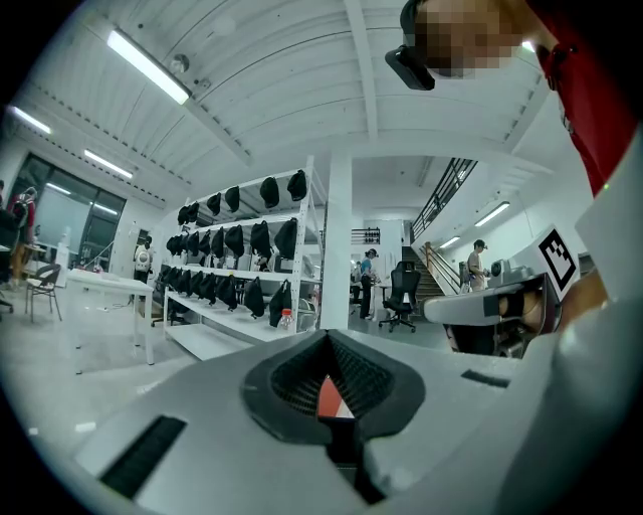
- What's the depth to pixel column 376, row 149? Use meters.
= 1.644
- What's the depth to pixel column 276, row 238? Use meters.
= 0.935
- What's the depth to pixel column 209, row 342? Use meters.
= 1.395
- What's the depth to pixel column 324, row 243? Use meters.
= 1.456
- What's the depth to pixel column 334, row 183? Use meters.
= 1.563
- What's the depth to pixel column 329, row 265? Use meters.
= 1.375
